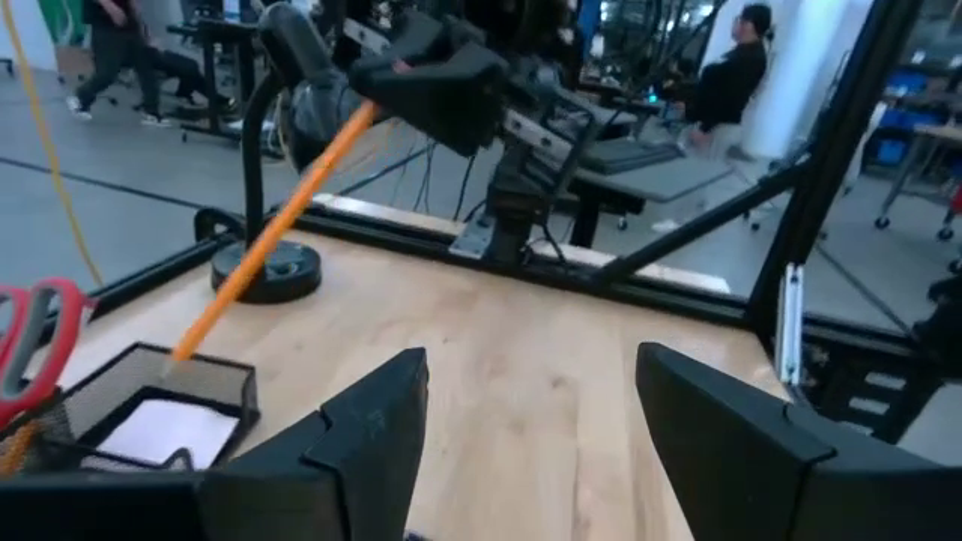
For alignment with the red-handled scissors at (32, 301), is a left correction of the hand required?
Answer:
Yes
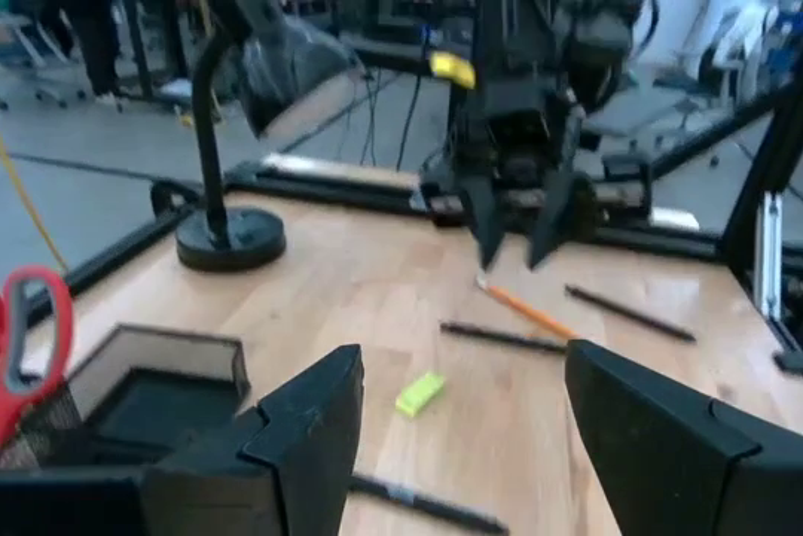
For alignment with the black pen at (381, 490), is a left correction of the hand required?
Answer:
Yes
